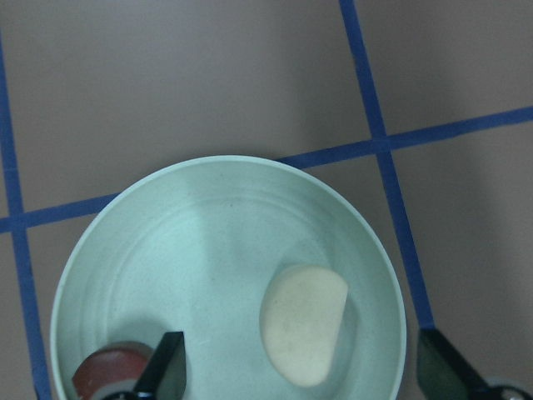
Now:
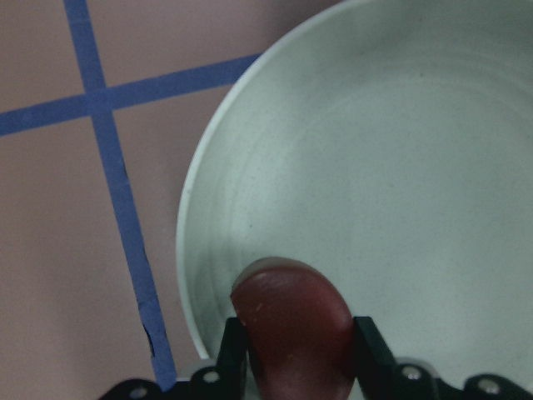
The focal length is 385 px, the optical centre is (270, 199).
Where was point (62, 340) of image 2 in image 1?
out of view
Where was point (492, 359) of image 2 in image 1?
out of view
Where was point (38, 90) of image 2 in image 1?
out of view
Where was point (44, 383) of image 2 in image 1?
out of view
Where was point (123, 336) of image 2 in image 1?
out of view
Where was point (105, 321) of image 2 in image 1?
out of view
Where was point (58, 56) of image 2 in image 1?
out of view
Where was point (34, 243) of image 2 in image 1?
out of view
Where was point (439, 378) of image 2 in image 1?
on the gripper
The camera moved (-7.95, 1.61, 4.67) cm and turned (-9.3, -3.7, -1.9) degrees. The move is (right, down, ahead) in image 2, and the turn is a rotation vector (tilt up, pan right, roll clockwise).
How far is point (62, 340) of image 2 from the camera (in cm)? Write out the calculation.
Same point in image 1: out of view, so can't triangulate
Depth by eye ≈ 18.1 cm
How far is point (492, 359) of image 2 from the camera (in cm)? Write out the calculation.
Same point in image 1: out of view, so can't triangulate
Depth by eye ≈ 17.1 cm
